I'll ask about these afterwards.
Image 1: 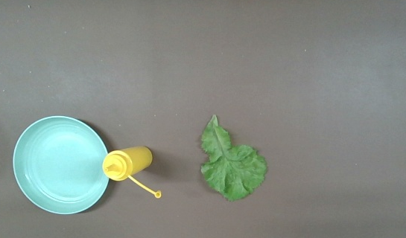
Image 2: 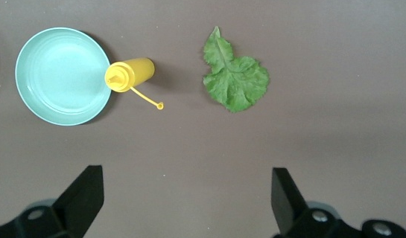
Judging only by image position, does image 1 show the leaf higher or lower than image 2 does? lower
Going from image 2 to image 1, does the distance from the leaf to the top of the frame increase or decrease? increase
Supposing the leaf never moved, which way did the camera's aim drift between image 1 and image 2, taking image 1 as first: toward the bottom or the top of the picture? the bottom
